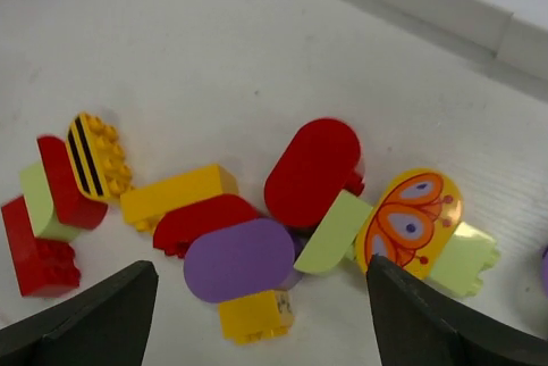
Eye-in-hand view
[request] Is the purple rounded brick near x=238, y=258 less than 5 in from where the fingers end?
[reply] yes
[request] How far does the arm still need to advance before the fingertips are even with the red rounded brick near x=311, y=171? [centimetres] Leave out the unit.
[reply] 8.7
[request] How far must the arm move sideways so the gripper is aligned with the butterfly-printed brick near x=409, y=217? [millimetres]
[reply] right: 70
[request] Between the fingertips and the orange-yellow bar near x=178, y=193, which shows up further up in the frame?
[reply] the orange-yellow bar near x=178, y=193
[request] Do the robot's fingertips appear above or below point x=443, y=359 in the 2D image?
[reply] above
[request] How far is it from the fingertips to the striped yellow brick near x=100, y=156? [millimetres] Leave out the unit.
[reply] 173
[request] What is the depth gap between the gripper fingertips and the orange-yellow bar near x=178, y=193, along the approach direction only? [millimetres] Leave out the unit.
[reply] 90
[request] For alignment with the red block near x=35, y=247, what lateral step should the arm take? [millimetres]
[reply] left: 144
